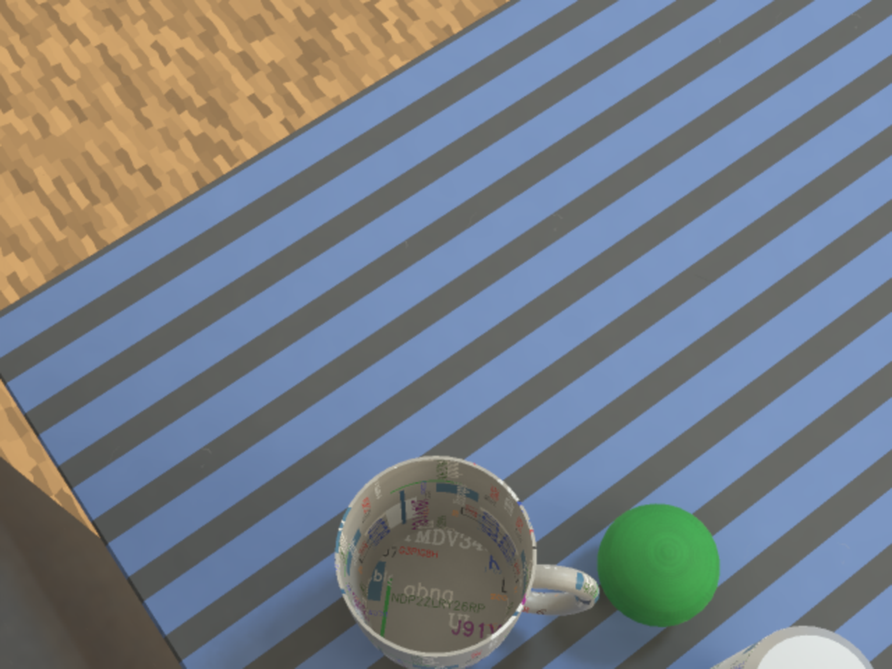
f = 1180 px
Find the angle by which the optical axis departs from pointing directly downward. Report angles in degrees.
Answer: 22°
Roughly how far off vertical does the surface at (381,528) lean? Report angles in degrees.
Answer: 4°
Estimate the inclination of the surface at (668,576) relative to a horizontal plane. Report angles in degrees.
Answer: 22°
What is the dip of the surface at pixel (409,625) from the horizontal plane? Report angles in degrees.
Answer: 0°
